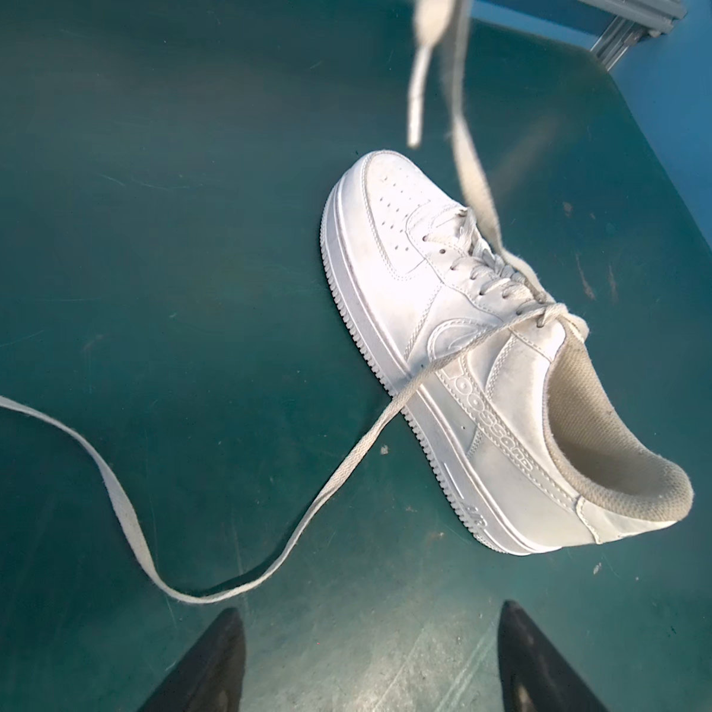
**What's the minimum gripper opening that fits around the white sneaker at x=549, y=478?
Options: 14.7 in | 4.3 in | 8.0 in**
4.3 in

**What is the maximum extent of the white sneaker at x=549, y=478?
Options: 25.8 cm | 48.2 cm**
25.8 cm

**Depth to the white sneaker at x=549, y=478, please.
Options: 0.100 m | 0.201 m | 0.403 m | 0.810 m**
0.201 m

